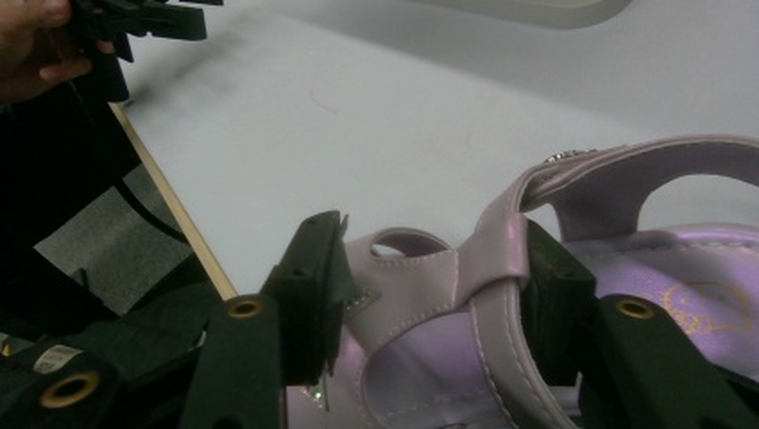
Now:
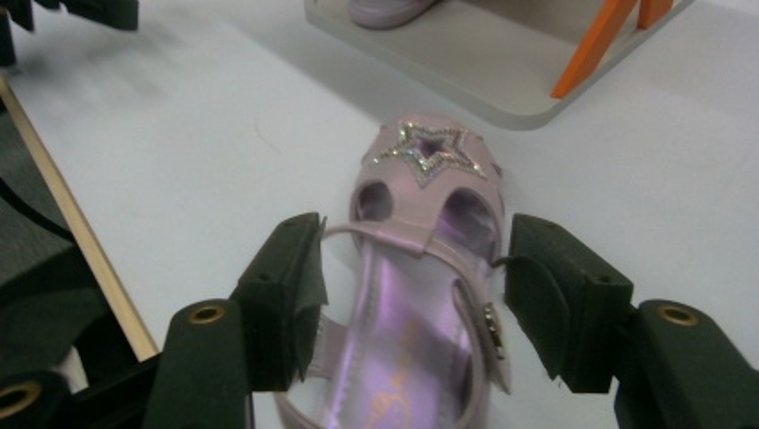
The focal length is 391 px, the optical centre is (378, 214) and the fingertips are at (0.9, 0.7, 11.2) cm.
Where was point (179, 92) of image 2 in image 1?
[247, 82]
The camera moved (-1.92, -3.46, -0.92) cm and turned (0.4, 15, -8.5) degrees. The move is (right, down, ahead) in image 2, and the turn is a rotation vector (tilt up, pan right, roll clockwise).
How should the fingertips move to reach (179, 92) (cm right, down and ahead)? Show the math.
Match in image 1: (247, 82)
Lens distortion: small
Without the rotation = (247, 82) rotated by (-0.4, -15, 8.5) degrees = (145, 40)
Parallax in y = 40 − 92 = -52 px
Pixels from centre = 40 − 214 = -174 px
Depth = (focal length × move down − pixels from centre × move ahead) / parallax = (391 × (-3.46) − (-174) × (-0.92)) / (-52) = (-1352.86 − 160.08) / (-52) = -1512.94 / (-52) = 29.1 cm
Right of the camera ≈ -15.0 cm
Down from the camera ≈ -9.2 cm
Offset = (right, down, depth) − fingertips = (-15.0, -9.2, 29.1) − (0.9, 0.7, 11.2) = (-15.9, -9.9, 17.9) cm
Between the fingers? no
